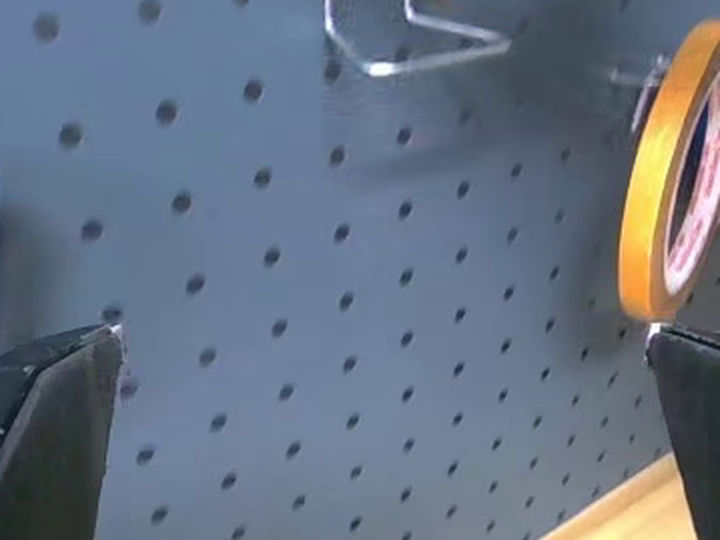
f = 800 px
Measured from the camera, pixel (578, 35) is 0.260 metres away.
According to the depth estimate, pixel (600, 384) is 0.357 metres from the camera.
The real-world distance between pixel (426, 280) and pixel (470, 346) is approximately 0.041 metres.
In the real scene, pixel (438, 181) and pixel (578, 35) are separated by 0.068 metres, point to point.
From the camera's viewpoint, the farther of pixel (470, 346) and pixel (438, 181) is pixel (470, 346).
